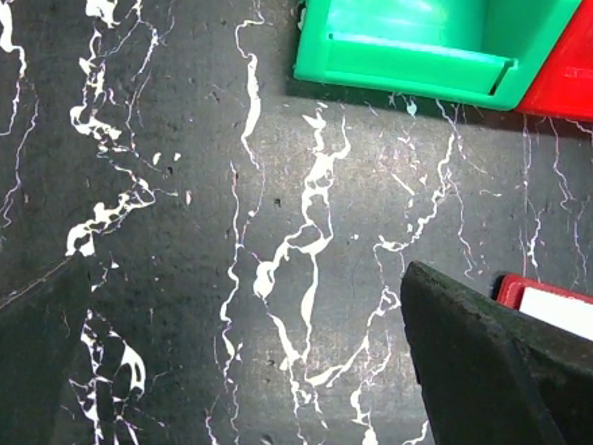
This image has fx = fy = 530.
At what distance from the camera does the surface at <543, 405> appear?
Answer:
Roughly 82 mm
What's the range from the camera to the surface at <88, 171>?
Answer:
Roughly 290 mm
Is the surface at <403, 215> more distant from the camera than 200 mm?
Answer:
Yes
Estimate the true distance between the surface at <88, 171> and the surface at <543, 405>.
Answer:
Roughly 265 mm
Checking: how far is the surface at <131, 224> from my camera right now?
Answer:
Roughly 293 mm
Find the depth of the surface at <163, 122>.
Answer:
Roughly 296 mm
